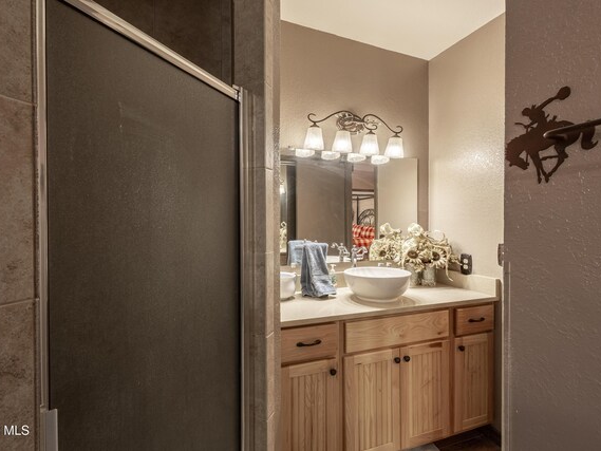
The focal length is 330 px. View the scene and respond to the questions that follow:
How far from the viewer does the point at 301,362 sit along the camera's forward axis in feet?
5.12

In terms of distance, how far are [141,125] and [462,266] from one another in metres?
2.18

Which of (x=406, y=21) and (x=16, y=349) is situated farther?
(x=406, y=21)

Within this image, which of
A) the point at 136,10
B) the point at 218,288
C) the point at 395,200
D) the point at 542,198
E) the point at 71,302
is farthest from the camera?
the point at 395,200

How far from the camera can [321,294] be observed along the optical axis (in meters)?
1.93

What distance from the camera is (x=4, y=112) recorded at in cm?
47

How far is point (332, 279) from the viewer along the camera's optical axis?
2103 mm

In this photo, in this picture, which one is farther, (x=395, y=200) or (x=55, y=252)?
(x=395, y=200)

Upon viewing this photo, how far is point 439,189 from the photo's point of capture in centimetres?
247

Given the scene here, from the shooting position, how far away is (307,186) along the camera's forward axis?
221cm

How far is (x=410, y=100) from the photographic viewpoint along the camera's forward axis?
2507mm

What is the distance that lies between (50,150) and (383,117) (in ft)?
7.37

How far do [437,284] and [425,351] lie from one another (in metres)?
0.68

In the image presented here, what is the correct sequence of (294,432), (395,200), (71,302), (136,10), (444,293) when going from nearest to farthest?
(71,302) → (136,10) → (294,432) → (444,293) → (395,200)

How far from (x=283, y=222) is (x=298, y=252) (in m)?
0.22

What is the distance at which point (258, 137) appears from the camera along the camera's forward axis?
3.66 feet

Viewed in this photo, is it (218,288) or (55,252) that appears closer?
(55,252)

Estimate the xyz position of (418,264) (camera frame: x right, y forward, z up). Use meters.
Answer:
(0.81, 2.26, -0.27)

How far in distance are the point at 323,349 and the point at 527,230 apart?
1.09 meters

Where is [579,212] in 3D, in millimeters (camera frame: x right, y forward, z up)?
(569, 682, 26)

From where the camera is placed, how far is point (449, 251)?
7.65 ft

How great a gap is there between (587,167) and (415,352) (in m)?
1.39

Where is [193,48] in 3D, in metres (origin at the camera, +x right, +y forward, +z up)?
(-0.40, 1.22, 0.66)
